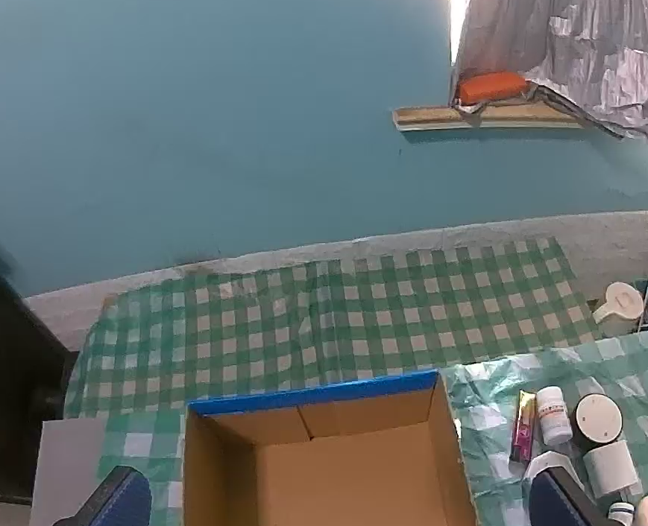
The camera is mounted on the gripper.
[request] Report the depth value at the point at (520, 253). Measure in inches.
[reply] 39.5 in
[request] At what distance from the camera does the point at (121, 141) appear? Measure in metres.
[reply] 0.785 m
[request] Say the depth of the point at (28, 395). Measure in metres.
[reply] 1.013 m
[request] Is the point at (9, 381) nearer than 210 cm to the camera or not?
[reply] yep
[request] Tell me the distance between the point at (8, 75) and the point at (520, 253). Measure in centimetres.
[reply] 113.6 cm
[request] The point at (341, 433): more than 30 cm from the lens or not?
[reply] yep
